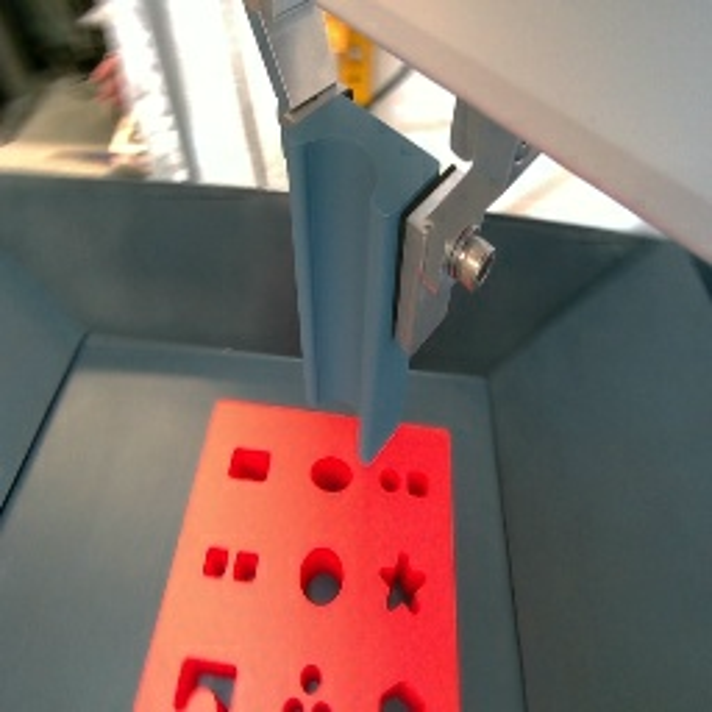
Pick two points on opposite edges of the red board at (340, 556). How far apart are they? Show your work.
Physical size ≈ 22.7 cm
Edges: (176, 556), (451, 556)
Apparent size = 451 - 176 = 275 px
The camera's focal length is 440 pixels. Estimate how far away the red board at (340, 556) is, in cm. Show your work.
Distance = focal length · physical size / apparent size = 440 · 22.7 / 275 = 36.3 cm
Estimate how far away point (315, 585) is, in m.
0.382
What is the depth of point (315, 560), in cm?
37.1
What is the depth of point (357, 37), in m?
0.387
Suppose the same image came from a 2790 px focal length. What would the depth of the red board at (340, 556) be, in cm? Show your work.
Distance = focal length · physical size / apparent size = 2790 · 22.7 / 275 = 230.3 cm
